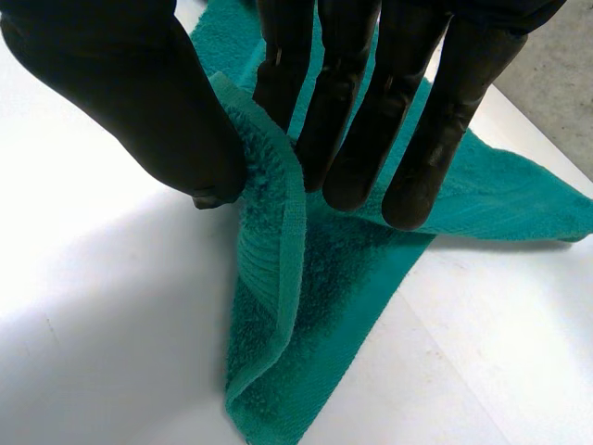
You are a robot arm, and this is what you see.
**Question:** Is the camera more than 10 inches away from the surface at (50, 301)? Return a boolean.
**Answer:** false

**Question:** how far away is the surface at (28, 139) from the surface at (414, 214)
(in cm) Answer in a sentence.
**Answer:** The vector from the surface at (414, 214) to the surface at (28, 139) has a length of 16.3 centimeters.

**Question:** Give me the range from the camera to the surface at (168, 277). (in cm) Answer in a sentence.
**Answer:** Measured from the camera, the surface at (168, 277) is 15.1 centimeters away.

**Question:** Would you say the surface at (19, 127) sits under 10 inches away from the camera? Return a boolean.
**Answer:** true

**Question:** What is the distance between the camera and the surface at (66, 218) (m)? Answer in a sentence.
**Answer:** The camera sees the surface at (66, 218) at a depth of 0.147 meters.

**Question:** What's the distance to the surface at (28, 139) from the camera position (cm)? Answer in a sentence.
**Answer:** Measured from the camera, the surface at (28, 139) is 15.8 centimeters away.

